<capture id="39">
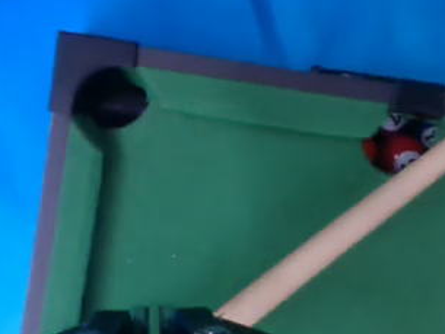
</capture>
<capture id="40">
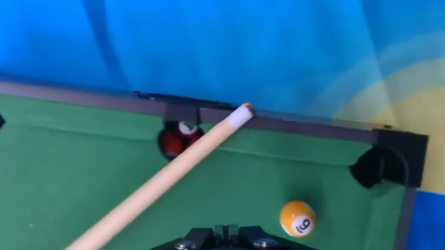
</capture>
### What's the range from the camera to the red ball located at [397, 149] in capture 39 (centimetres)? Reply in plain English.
It's about 34.8 centimeters away.

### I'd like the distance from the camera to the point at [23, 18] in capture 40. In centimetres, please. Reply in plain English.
The depth is 35.9 centimeters.

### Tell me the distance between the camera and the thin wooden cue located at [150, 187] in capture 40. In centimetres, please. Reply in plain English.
Approximately 29.5 centimeters.

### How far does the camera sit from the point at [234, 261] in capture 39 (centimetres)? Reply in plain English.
The point at [234, 261] in capture 39 sits about 34.9 centimeters away.

